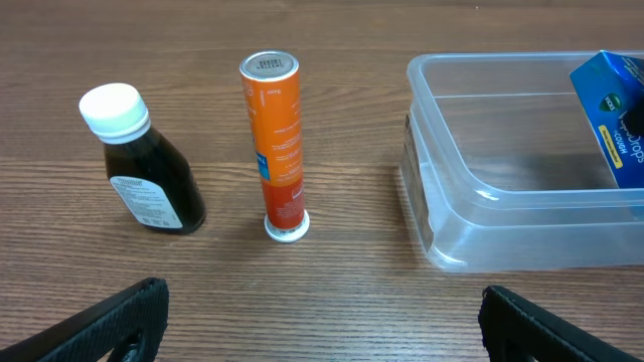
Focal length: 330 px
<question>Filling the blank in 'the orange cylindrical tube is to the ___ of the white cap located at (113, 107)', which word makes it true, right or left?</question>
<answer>right</answer>
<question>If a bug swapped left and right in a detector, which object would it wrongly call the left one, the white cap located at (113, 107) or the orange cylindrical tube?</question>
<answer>the orange cylindrical tube</answer>
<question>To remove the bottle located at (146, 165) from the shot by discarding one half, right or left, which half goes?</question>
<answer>left</answer>
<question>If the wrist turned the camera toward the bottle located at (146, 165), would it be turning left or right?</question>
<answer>left</answer>
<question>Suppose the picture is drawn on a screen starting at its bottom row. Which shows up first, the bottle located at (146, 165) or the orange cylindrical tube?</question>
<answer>the bottle</answer>
